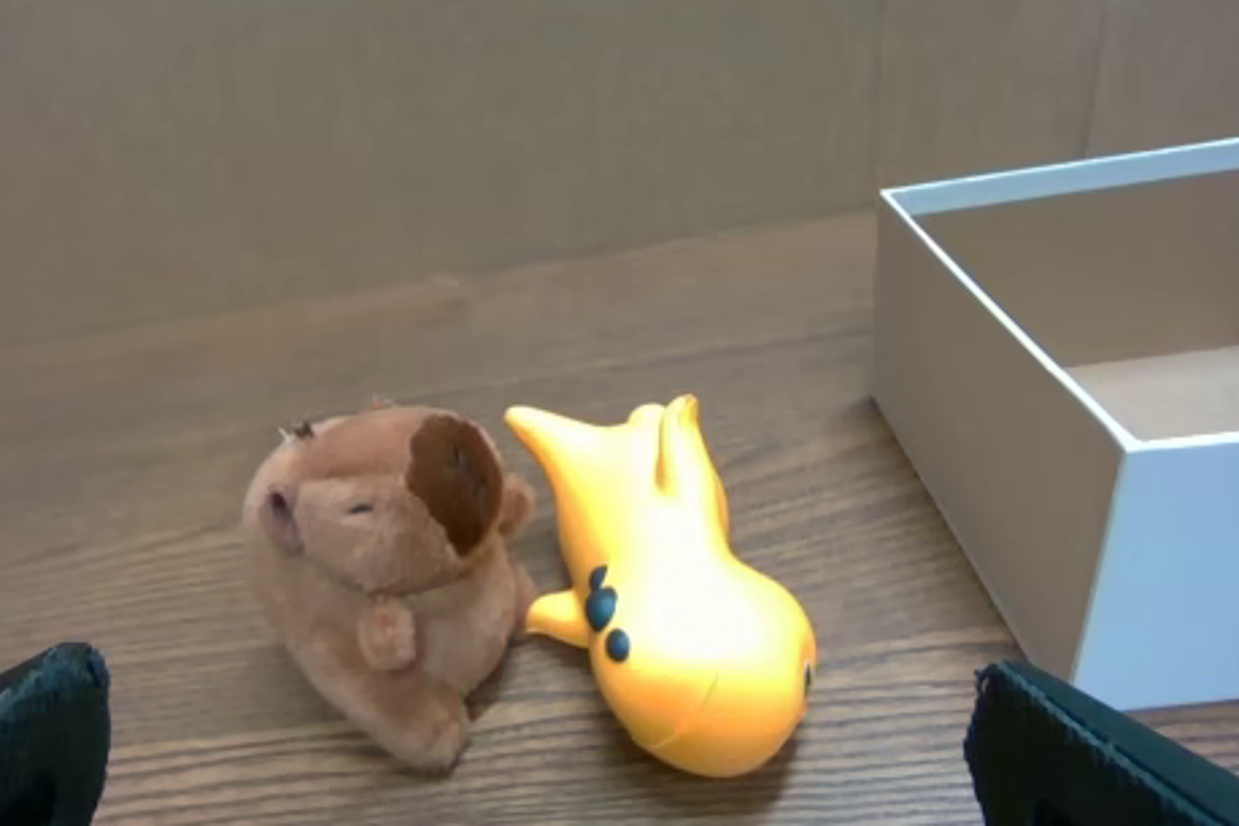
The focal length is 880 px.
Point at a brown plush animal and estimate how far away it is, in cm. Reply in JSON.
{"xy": [387, 503], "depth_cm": 24.6}
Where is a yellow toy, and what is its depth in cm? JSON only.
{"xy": [686, 622], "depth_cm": 23.8}
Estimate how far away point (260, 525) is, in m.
0.265
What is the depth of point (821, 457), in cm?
38.2
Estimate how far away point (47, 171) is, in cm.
56.8
